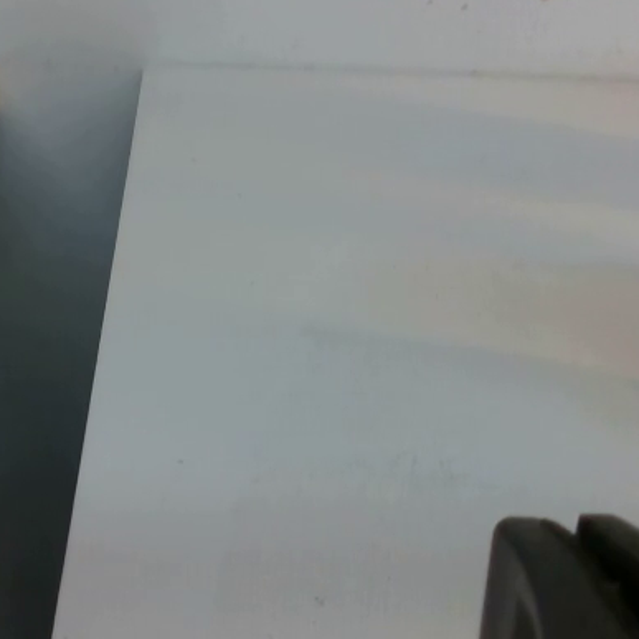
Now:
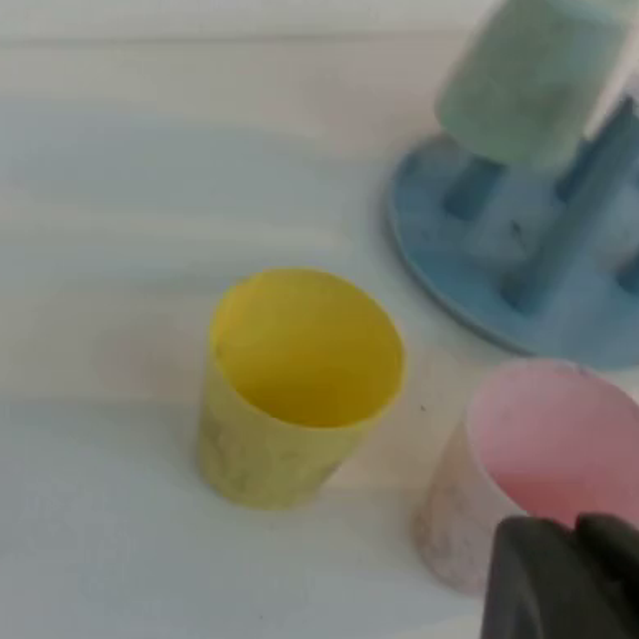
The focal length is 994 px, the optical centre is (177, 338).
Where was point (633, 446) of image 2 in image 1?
out of view
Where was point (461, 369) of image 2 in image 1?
out of view
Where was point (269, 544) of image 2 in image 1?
out of view
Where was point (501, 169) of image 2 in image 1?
out of view
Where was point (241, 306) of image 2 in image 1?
out of view
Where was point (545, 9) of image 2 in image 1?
out of view
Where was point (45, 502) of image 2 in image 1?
[498, 449]
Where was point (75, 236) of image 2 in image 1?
[530, 220]
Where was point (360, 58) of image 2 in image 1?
out of view
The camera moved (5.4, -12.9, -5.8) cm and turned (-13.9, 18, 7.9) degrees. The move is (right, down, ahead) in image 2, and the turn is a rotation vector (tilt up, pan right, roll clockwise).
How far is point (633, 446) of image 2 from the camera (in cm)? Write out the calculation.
Same point in image 1: out of view, so can't triangulate
Depth ≈ 38.6 cm
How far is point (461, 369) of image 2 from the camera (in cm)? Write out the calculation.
Same point in image 1: out of view, so can't triangulate
Depth ≈ 50.5 cm
